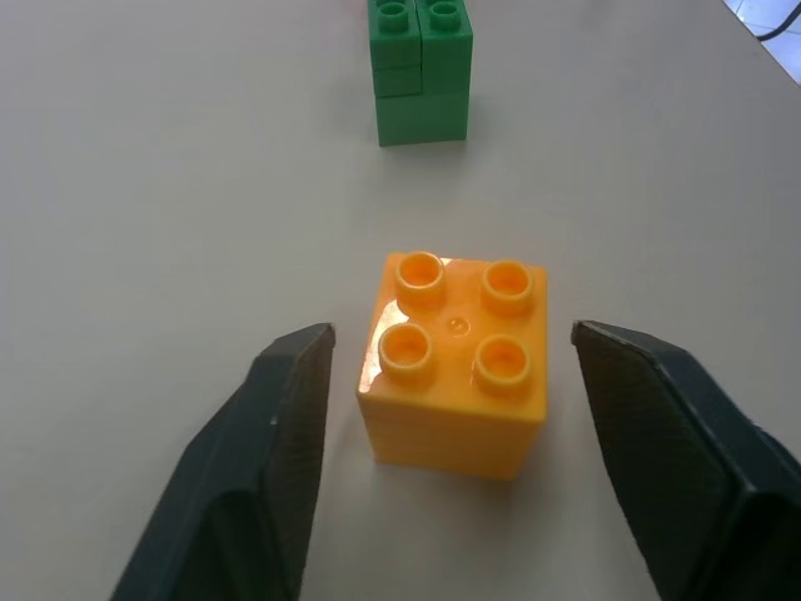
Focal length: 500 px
1. Would a 1 centimetre slot accommodate the yellow-orange cube at (458, 363) widthwise?
Nope.
2. Which is nearer to the camera, would you say: the yellow-orange cube at (458, 363) or the green cube at (413, 71)?
The yellow-orange cube.
3. Estimate the real-world distance between the green cube at (413, 71) and the yellow-orange cube at (458, 363). Report lengths in centimetres.
Around 10.3 centimetres.
